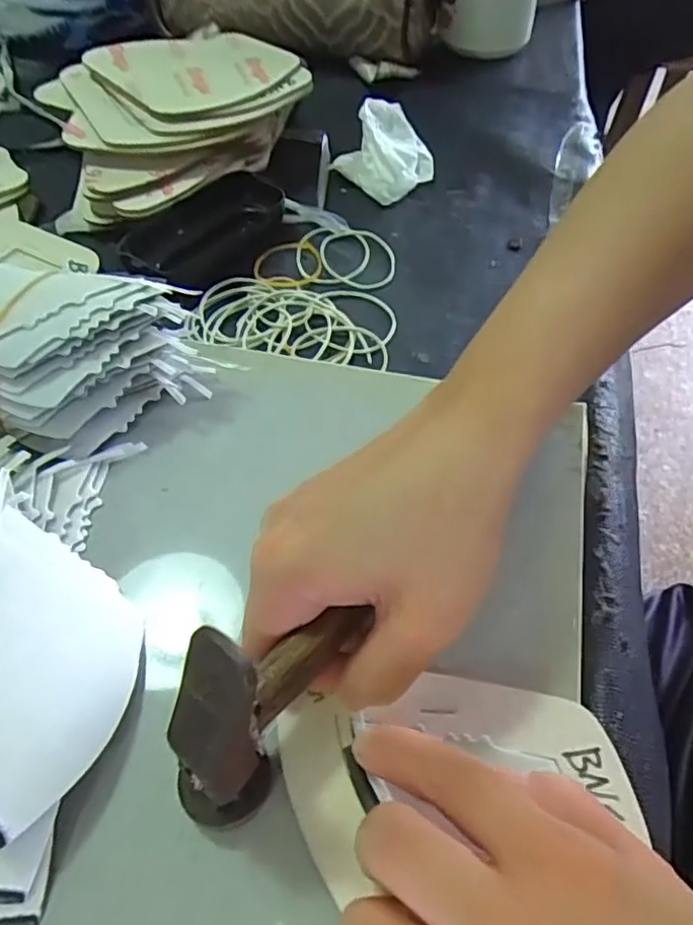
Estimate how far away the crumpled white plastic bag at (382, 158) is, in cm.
46.0
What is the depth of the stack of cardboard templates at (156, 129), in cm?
45.0
